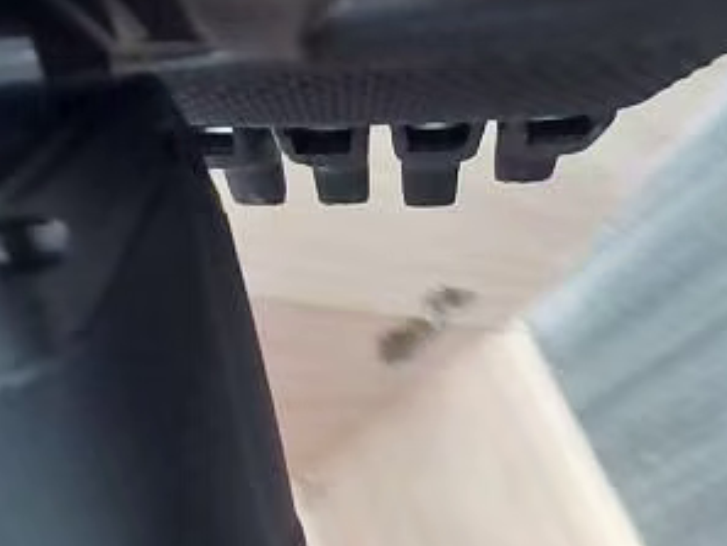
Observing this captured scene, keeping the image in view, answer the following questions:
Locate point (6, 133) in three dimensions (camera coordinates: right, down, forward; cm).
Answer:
(-2.5, -1.0, 5.2)

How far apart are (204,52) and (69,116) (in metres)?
0.011

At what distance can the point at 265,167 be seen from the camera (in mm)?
121

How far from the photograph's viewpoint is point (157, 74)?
5.9cm

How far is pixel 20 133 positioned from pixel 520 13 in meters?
0.036

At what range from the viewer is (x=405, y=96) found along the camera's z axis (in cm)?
7.0

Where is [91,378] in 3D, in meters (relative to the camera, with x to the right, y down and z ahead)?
(-0.020, 0.008, 0.054)

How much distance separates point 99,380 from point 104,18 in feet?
0.086

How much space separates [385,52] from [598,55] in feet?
0.059

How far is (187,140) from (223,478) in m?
0.030

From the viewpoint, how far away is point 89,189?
0.170 feet

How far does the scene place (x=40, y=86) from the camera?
0.168 feet

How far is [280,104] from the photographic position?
71 millimetres

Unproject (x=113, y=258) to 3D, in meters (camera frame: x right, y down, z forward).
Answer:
(-0.018, -0.001, 0.053)

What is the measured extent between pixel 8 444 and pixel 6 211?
17mm

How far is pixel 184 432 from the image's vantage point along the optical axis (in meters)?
0.060

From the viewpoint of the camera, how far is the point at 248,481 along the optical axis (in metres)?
0.066

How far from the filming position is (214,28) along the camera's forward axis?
54mm
